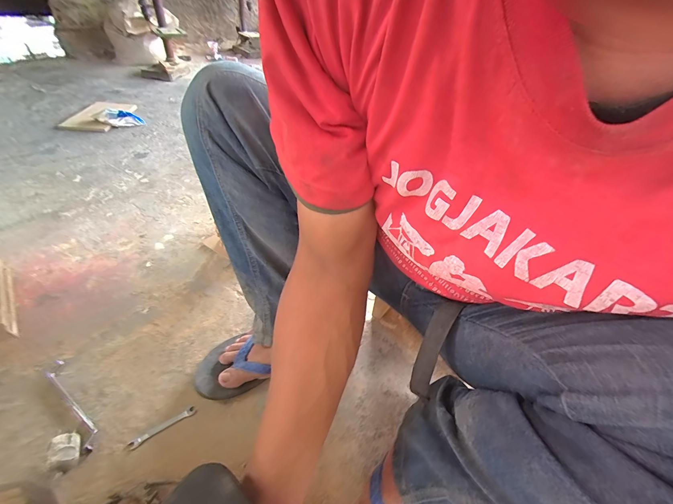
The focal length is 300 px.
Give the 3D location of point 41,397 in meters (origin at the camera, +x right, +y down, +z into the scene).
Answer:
(-0.481, 0.237, 0.482)

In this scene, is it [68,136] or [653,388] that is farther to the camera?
[68,136]

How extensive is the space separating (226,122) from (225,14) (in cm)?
252.1

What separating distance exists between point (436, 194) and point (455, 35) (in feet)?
0.293

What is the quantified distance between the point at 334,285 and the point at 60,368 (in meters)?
0.543

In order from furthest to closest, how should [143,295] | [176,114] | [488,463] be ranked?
[176,114], [143,295], [488,463]

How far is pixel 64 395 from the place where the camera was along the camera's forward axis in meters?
0.485

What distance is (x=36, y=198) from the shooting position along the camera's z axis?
870mm

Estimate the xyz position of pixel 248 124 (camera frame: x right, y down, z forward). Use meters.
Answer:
(-0.102, -0.148, 0.341)

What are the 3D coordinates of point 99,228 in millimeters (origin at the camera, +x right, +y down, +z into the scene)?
(-628, -63, 782)

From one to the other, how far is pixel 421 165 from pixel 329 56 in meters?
0.090

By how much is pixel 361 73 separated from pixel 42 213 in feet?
3.438

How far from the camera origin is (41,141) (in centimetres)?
113.1

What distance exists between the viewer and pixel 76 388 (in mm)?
495

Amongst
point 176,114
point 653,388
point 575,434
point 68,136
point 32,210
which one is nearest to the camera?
point 653,388

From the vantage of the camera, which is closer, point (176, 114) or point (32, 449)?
point (32, 449)

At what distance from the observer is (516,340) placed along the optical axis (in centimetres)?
22.0

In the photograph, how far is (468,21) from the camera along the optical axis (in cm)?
13.6

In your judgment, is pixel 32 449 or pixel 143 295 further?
pixel 143 295

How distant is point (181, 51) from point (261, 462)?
2.445 metres

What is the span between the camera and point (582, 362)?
15.9 cm

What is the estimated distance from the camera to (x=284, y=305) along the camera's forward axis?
1.107ft

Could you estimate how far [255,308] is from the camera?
19.34 inches
